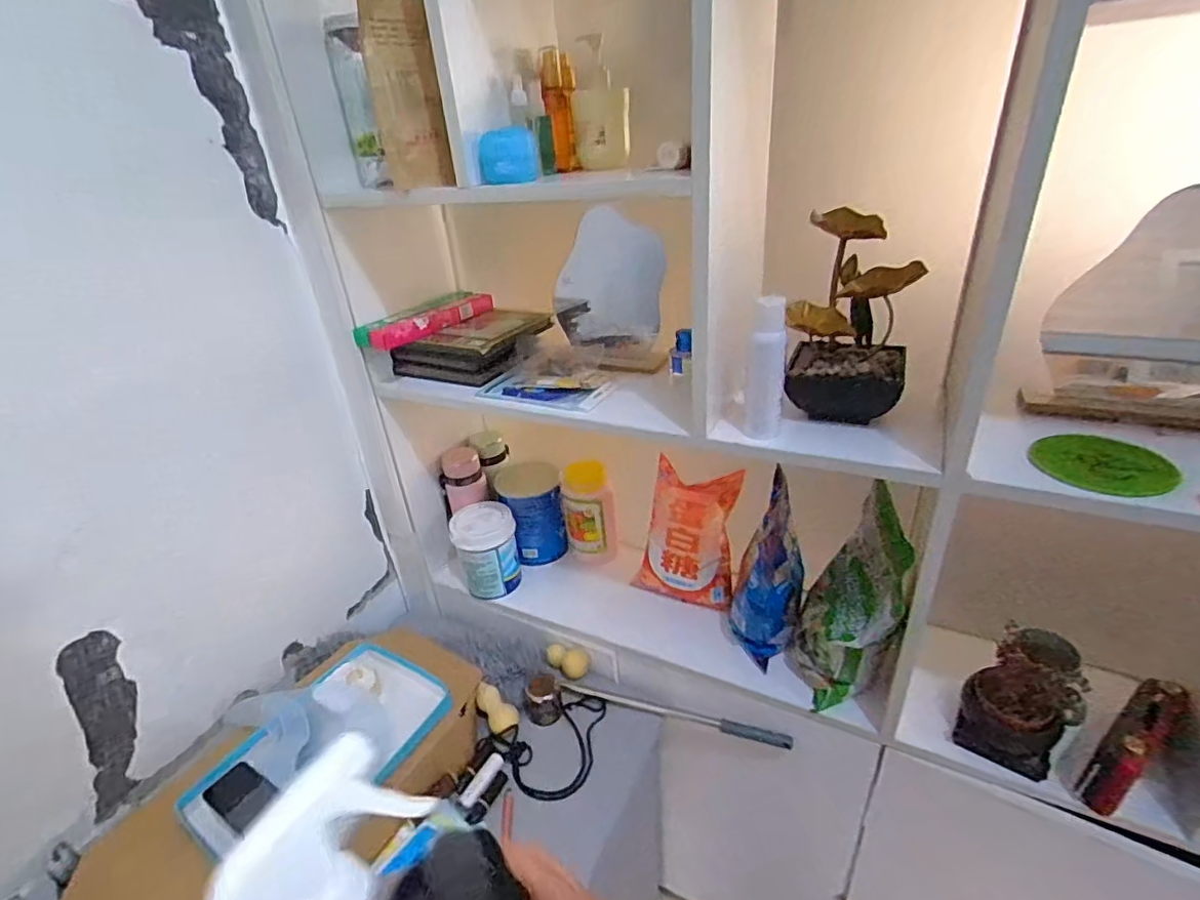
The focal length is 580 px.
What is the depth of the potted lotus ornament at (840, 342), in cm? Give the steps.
Opposite edges: (873, 214), (830, 423)
Actual size ~ 24.4 cm
Size in the image = sqrt((873 - 830)**2 + (423 - 214)**2) = 213 px
Distance = focal length * actual size / size in the image = 580 * 24.4 / 213 = 66.4 cm
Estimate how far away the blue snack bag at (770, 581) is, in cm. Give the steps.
Opposite edges: (786, 478), (741, 648)
Actual size ~ 27.6 cm
Size in the image = sqrt((786 - 741)**2 + (648 - 478)**2) = 176 px
Distance = focal length * actual size / size in the image = 580 * 27.6 / 176 = 91.0 cm
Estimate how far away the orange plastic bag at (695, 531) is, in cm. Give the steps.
Opposite edges: (740, 469), (712, 609)
Actual size ~ 24.5 cm
Size in the image = sqrt((740 - 712)**2 + (609 - 469)**2) = 143 px
Distance = focal length * actual size / size in the image = 580 * 24.5 / 143 = 99.4 cm
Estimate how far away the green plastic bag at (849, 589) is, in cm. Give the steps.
Opposite edges: (896, 512), (812, 711)
Actual size ~ 29.9 cm
Size in the image = sqrt((896 - 812)**2 + (711 - 512)**2) = 216 px
Distance = focal length * actual size / size in the image = 580 * 29.9 / 216 = 80.3 cm
